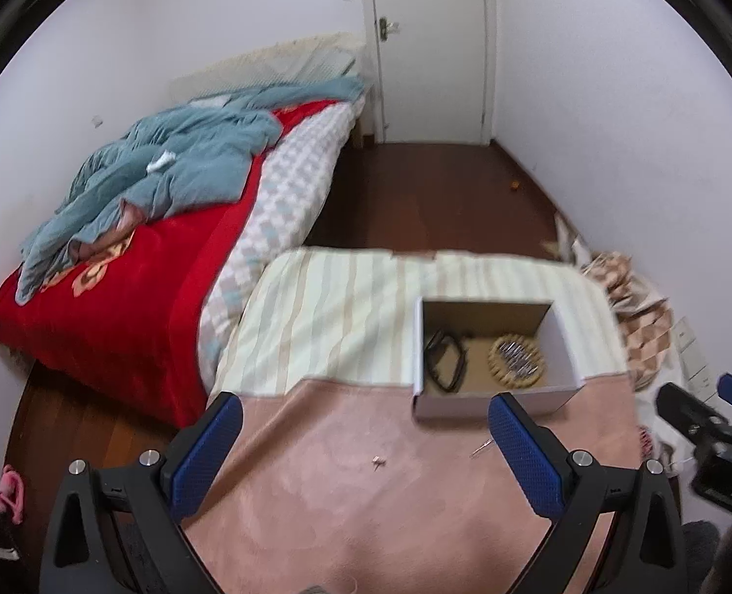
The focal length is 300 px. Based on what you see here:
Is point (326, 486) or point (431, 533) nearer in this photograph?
point (431, 533)

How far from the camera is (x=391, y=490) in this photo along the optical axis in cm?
25.6

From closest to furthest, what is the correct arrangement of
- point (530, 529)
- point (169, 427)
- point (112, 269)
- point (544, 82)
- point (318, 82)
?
point (530, 529)
point (112, 269)
point (169, 427)
point (544, 82)
point (318, 82)

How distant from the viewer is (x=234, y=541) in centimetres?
21.3

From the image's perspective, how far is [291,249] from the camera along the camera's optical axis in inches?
22.75

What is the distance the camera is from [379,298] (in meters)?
0.426

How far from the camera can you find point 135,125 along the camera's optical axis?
0.902 metres

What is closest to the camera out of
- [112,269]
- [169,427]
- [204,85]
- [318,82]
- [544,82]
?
[112,269]

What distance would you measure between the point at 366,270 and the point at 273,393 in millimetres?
232

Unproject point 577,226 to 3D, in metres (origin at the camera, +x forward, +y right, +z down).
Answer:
(1.119, 0.982, -0.337)

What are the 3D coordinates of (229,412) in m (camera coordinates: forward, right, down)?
(0.094, -0.049, 0.041)

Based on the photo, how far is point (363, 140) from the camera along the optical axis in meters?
2.138

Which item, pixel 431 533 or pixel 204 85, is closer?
pixel 431 533

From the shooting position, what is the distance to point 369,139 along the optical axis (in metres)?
2.140

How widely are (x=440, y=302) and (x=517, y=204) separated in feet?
4.663

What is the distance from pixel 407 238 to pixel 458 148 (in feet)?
4.162

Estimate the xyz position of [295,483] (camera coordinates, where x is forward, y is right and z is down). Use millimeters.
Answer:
(264, -73, 194)

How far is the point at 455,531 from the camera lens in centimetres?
21.8

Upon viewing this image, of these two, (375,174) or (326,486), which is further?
(375,174)

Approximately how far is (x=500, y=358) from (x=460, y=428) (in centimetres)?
10.8

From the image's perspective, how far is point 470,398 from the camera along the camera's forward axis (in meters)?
0.255

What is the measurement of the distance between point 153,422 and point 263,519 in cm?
78.2

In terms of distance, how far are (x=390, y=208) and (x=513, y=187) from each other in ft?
2.569
